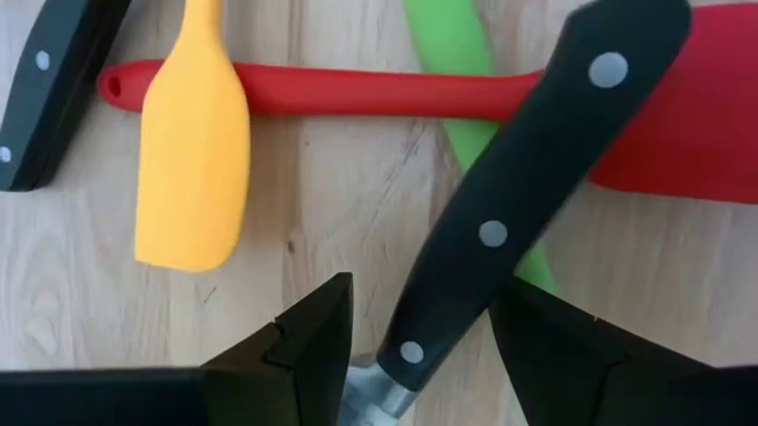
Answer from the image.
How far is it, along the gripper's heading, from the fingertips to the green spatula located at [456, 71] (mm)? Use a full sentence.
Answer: The green spatula located at [456, 71] lies ahead of the gripper tips, along the gripper axis, by 7mm.
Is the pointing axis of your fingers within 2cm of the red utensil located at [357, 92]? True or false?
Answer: False
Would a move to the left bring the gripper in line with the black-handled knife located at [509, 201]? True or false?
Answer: False
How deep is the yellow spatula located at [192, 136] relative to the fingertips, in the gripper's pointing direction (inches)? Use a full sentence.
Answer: Ignoring sideways offset, the yellow spatula located at [192, 136] is ahead of the fingertips along the tool axis by 0.3in.
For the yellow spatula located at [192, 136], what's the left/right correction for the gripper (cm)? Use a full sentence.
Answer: The horizontal offset in the image from the tool tip to the yellow spatula located at [192, 136] is 6.2cm to the left.
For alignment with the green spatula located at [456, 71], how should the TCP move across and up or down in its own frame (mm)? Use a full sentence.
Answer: The in-plane displacement from the gripper axis to the green spatula located at [456, 71] amounts to 9mm to the right and 57mm up.
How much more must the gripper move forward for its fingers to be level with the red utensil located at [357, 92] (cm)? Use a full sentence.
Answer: The approach depth from the fingertips to the red utensil located at [357, 92] is about 0.7cm.
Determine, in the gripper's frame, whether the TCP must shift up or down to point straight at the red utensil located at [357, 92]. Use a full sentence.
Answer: For pointing at the red utensil located at [357, 92], the required vertical shift in the gripper's frame is up.
